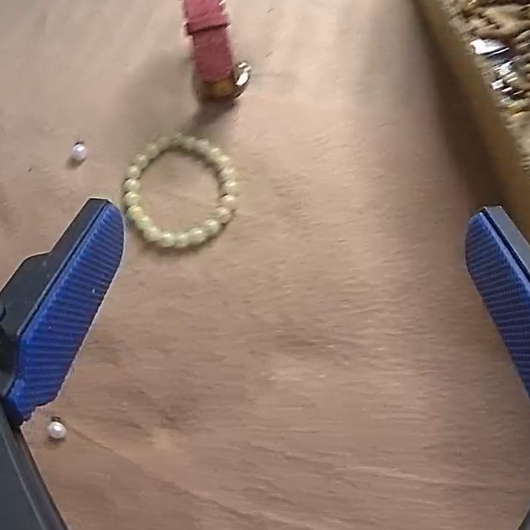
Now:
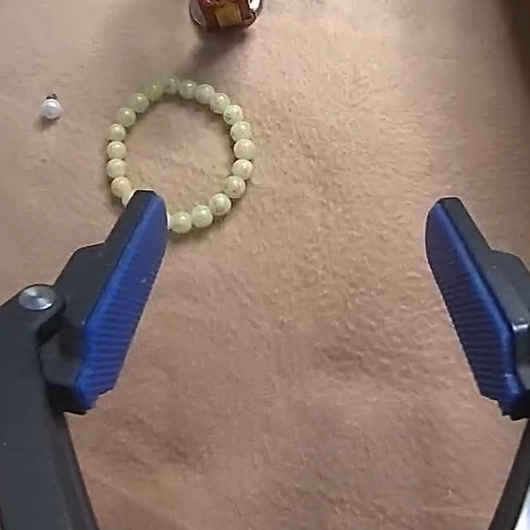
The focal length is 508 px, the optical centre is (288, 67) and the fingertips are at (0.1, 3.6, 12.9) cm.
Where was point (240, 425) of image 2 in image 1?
[221, 395]
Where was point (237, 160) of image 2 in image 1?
[225, 196]
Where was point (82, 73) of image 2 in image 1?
[104, 126]
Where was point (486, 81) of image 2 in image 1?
[417, 142]
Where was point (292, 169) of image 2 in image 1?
[266, 204]
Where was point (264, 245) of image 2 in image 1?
[242, 258]
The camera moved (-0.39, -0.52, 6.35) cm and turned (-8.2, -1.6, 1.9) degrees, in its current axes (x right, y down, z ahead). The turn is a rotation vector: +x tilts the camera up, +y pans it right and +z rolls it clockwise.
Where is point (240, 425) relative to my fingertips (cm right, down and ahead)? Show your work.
In image 1: (221, 395)
Lens distortion: large, but it has little effect on this depth
Corrected for the turn = (221, 395) rotated by (8.2, 1.6, -1.9) degrees = (249, 301)
Shift in y = 301 - 425 = -124 px
Pixels from centre = 301 - 67 = 234 px
Depth = (focal length * move down - pixels from centre * move ahead) / shift = (508 * (-0.52) - 234 * 6.35) / (-124) = (-264.16 - 1485.9) / (-124) = -1750.06 / (-124) = 14.1 cm
Right of the camera ~ -1.6 cm
Down from the camera ~ 12.2 cm
From the fingertips = (right, down, depth) - fingertips = (-1.6, 12.2, 14.1) - (0.1, 3.6, 12.9) = (-1.7, 8.6, 1.2) cm
Between the fingers? no
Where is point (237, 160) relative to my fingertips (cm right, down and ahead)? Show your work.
In image 1: (225, 196)
Lens distortion: too large to triangulate
Depth by eye ~ 18.0 cm
Right of the camera = (x - centre x) * depth / focal length = (237 - 288) * 18.0 / 508 = -1.8 cm
Down from the camera = (y - centre y) * depth / focal length = (160 - 67) * 18.0 / 508 = 3.3 cm
From the fingertips = (right, down, depth) - fingertips = (-1.8, 3.3, 18.0) - (0.1, 3.6, 12.9) = (-1.9, -0.3, 5.1) cm
Between the fingers? no
